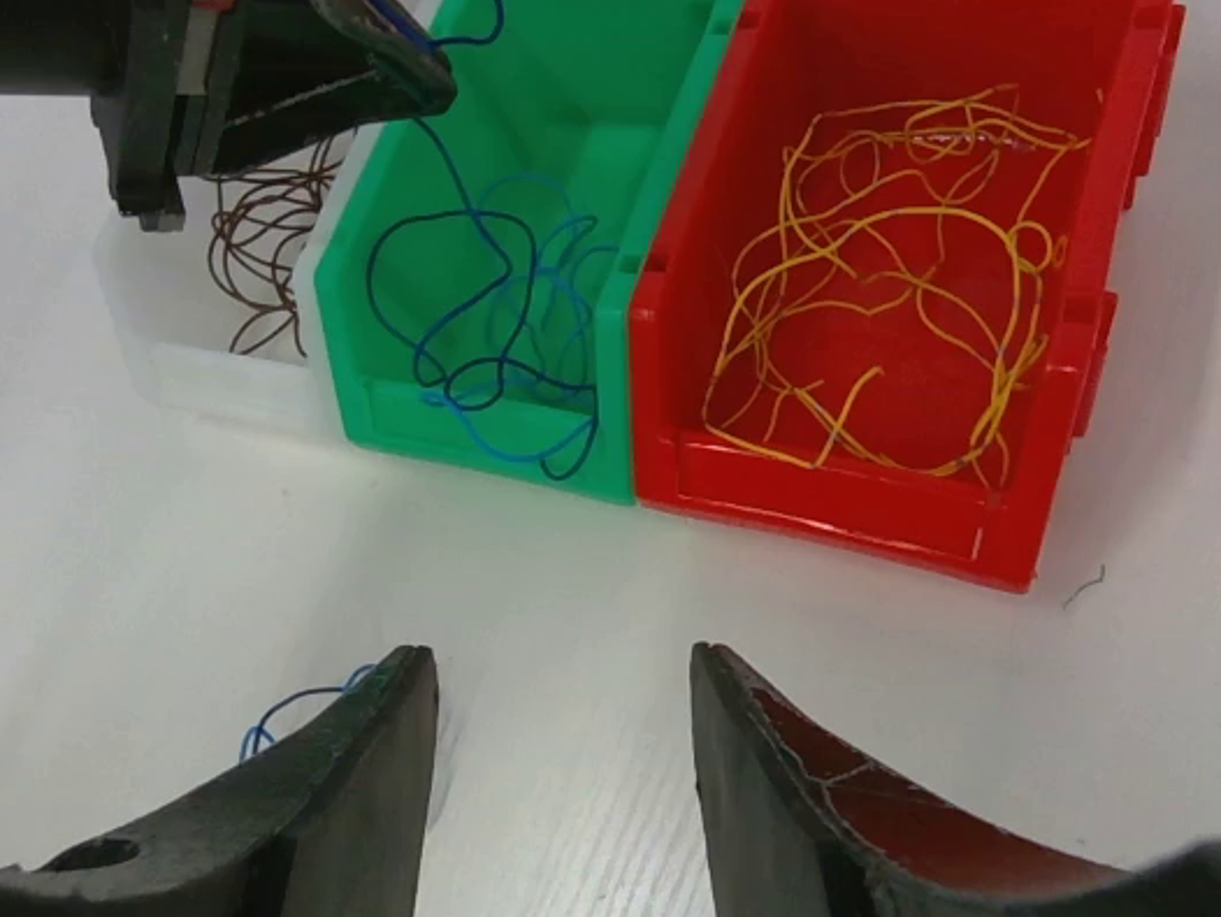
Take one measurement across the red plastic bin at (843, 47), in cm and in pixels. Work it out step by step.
Actual span ~ 12.3 cm
Opposite edges: (676, 189), (1115, 297)
Span in the image = sqrt((1115 - 676)**2 + (297 - 189)**2) = 452 px
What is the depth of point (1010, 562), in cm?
27.0
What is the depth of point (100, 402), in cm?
48.9
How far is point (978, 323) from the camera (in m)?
0.328
